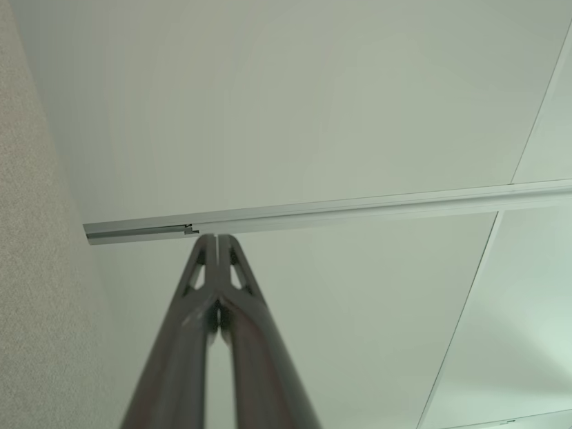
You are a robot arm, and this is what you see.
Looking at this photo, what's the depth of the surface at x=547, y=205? about 77.3 centimeters
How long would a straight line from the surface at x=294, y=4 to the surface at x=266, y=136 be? about 21.1 centimeters
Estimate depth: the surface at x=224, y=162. about 61.6 centimeters
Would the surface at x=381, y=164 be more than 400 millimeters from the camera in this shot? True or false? true
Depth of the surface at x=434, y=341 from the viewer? about 101.7 centimeters
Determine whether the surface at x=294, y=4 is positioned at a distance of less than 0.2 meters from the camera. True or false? false
